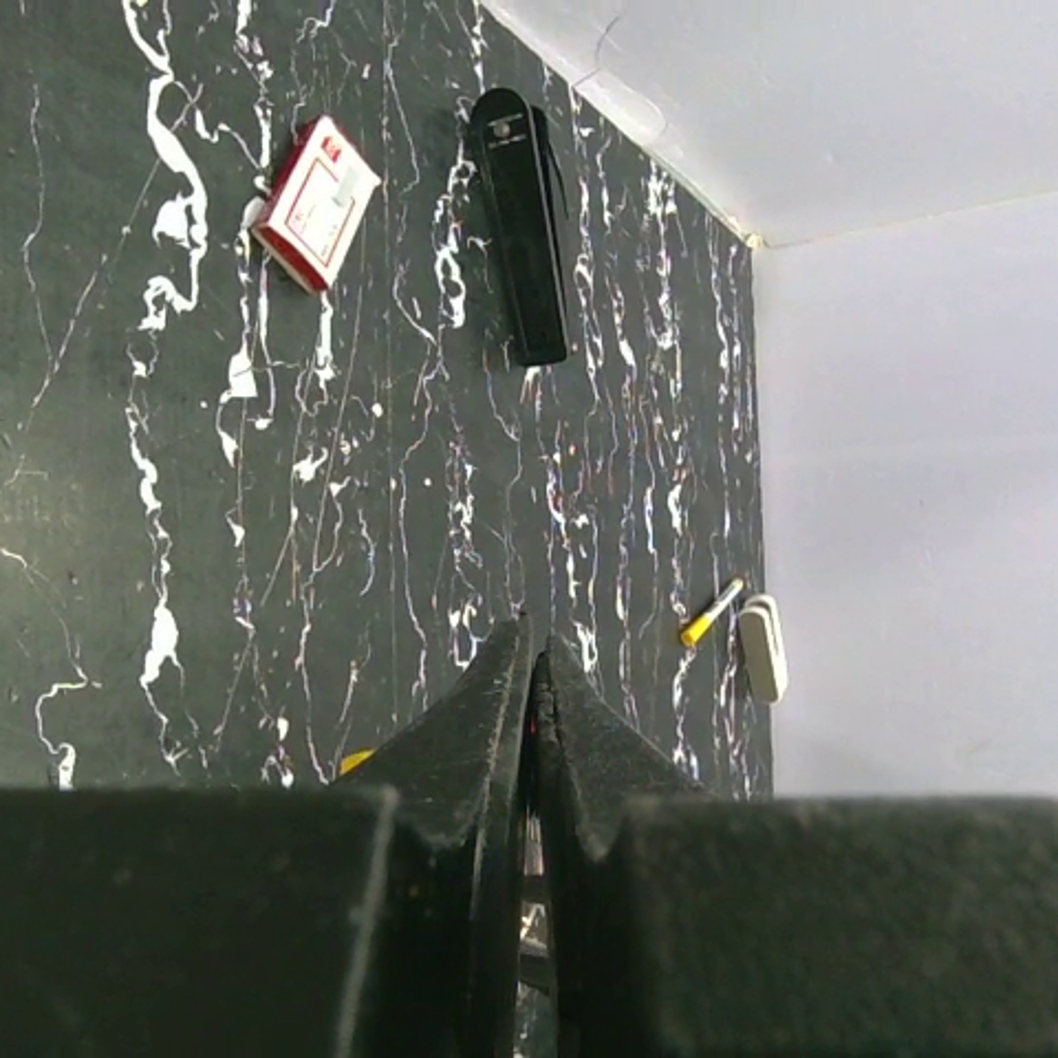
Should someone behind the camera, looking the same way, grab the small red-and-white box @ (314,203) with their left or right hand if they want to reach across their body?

right

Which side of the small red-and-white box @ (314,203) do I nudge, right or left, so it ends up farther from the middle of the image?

right

